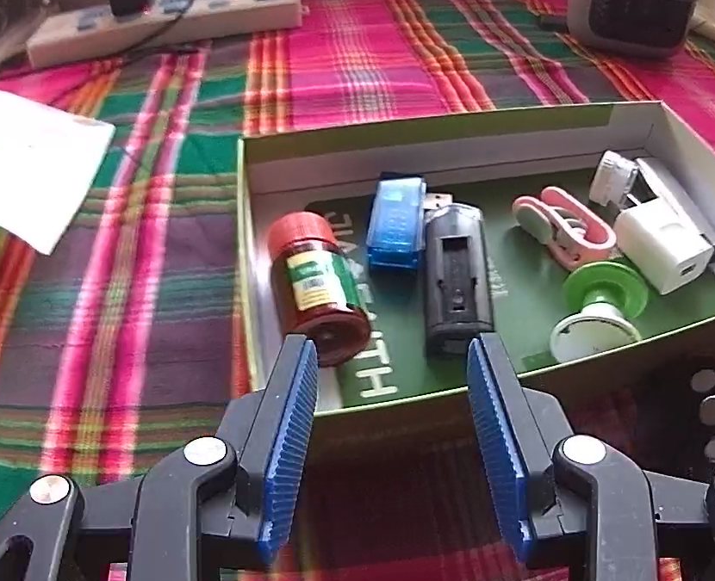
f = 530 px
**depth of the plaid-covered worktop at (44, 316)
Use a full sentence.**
The camera is separated from the plaid-covered worktop at (44, 316) by 21.3 cm.

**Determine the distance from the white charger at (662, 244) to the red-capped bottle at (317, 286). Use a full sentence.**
Taking depth into account, the white charger at (662, 244) and the red-capped bottle at (317, 286) are 15.0 cm apart.

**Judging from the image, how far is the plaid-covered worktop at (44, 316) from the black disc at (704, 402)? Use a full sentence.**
Between the plaid-covered worktop at (44, 316) and the black disc at (704, 402), the distance is 26.9 cm.

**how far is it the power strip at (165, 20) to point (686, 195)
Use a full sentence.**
The vector from the power strip at (165, 20) to point (686, 195) has a length of 41.2 cm.

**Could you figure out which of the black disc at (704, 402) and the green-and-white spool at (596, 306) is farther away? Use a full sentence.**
Comparing the black disc at (704, 402) with the green-and-white spool at (596, 306), the object at greater depth is the green-and-white spool.

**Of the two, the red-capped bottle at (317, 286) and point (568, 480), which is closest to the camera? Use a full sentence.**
Measured from the camera, the closer of the red-capped bottle at (317, 286) and point (568, 480) is point (568, 480).

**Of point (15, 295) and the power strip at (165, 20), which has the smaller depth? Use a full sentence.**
Measured from the camera, the closer of point (15, 295) and the power strip at (165, 20) is point (15, 295).

